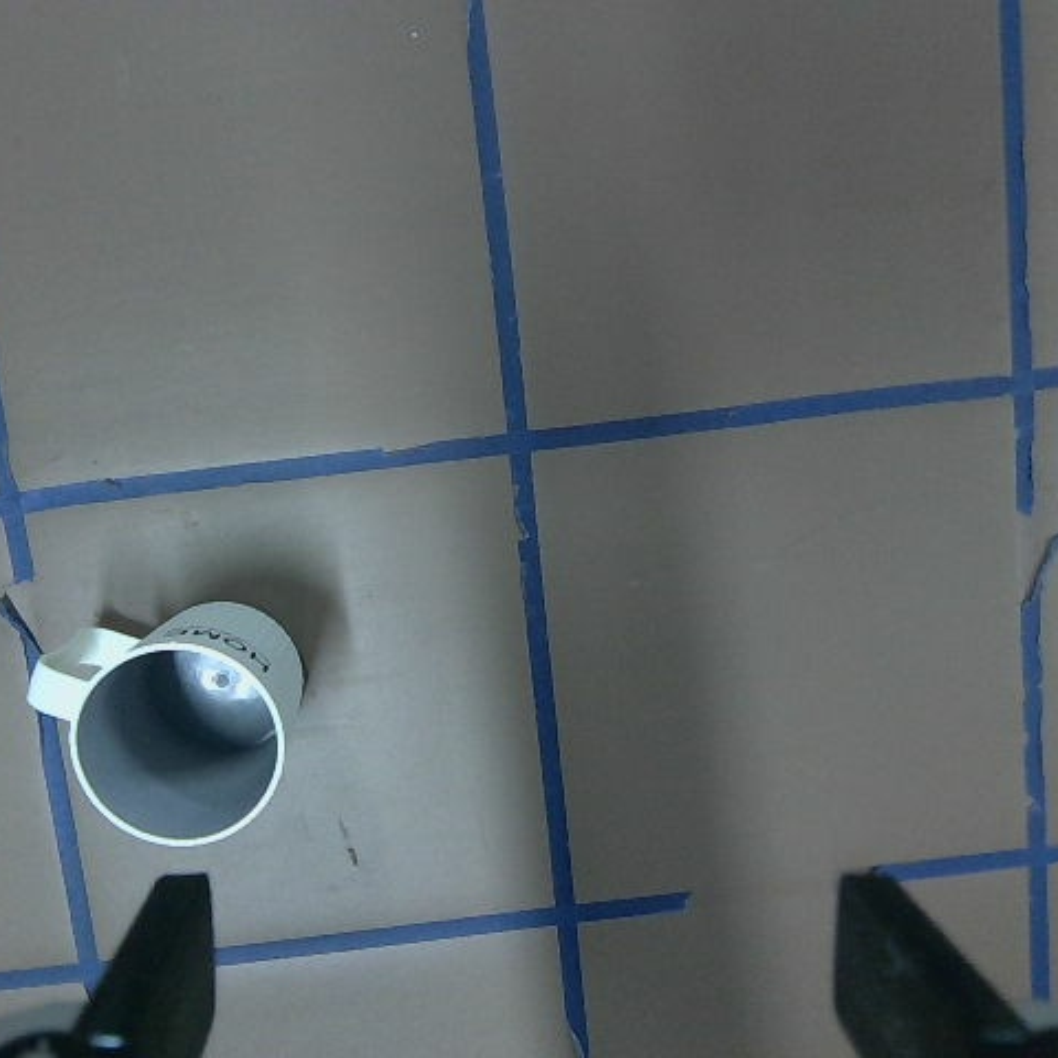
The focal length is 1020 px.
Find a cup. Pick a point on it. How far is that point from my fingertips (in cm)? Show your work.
Where the fingertips would meet: pixel (516, 898), depth: about 16.0 cm
Cup: pixel (179, 710), depth: about 49.4 cm
Ahead = object depth - fingertip depth = 49.4 - 16.0 = 33.4 cm
Right of the fingertips: about -13.9 cm
Down from the fingertips: about 3.1 cm
Straight-line distance = sqrt(ahead^2 + right^2 + down^2) = sqrt(33.4^2 + (-13.9)^2 + 3.1^2) = 36.3 cm
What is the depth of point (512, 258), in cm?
46.8
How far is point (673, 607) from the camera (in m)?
0.492
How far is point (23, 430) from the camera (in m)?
0.475
